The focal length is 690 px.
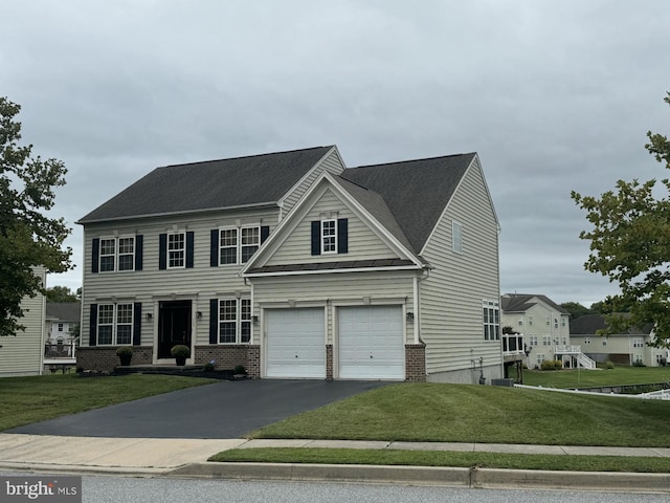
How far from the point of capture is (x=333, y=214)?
24328 mm

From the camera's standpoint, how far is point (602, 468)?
10.1m

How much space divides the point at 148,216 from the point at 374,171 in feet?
33.6

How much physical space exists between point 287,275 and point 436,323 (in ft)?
18.0

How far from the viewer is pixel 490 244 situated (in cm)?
3219

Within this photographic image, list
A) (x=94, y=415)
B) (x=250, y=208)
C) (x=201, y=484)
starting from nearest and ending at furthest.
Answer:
(x=201, y=484)
(x=94, y=415)
(x=250, y=208)

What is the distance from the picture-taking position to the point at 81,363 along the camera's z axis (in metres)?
31.2

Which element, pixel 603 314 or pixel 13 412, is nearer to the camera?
pixel 603 314

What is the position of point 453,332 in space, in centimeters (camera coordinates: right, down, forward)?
(448, 306, 2600)

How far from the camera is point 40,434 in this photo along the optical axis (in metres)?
15.3

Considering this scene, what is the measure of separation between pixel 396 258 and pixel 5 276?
41.0 ft

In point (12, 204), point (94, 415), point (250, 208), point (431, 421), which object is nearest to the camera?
point (431, 421)

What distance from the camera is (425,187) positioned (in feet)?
91.5

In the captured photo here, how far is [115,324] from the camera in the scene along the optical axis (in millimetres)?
30953

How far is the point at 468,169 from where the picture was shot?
1137 inches

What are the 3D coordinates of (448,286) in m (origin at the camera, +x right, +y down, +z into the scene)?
(4.24, 1.31, 25.78)

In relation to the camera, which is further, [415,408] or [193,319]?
[193,319]

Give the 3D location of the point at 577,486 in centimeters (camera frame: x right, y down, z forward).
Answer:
(340, 330, 969)

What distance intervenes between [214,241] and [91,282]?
22.1 feet

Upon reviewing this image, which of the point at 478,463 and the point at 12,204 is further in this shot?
the point at 12,204

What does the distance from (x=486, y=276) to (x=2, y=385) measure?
20.0 metres

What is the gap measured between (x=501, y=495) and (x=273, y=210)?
66.4 ft

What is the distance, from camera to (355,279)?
2338 centimetres
